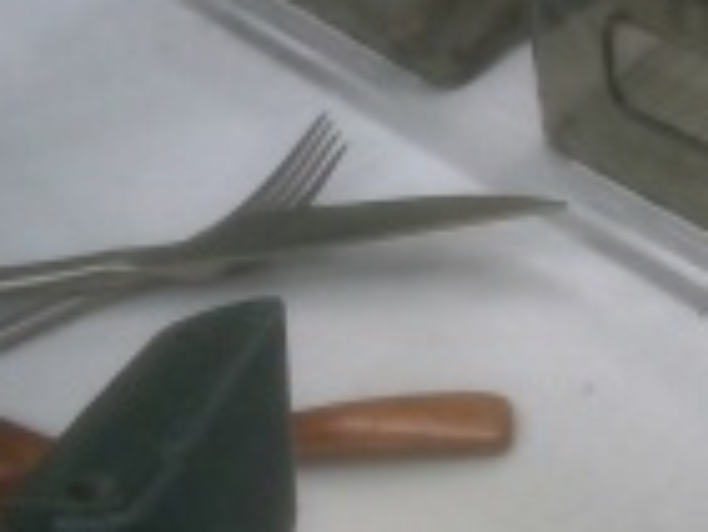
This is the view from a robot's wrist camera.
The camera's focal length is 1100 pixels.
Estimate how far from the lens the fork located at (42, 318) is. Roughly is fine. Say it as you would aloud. thirty-two centimetres
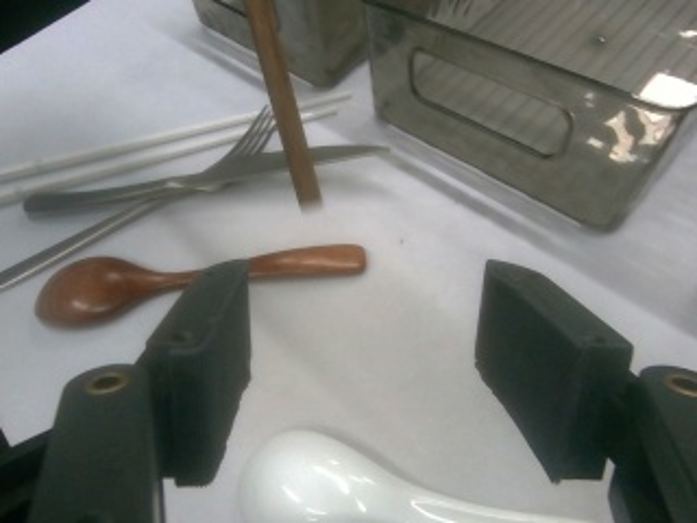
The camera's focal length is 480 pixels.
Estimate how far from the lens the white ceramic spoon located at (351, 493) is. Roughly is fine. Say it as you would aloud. eighteen centimetres
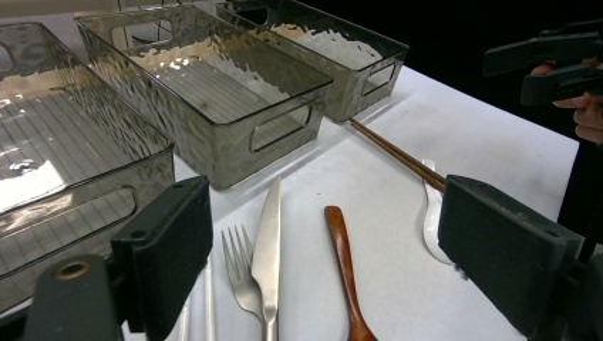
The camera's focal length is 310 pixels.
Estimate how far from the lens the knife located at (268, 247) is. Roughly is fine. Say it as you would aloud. twenty-four centimetres
